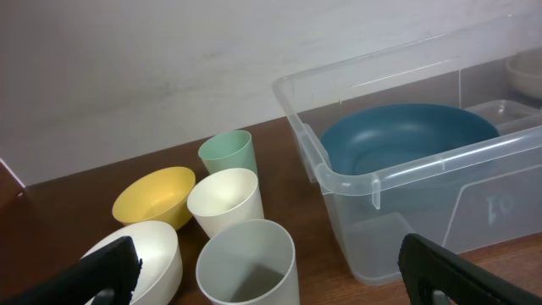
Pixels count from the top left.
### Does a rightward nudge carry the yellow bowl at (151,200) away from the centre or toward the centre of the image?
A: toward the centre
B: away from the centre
A

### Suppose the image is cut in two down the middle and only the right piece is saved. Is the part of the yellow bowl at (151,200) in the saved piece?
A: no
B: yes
A

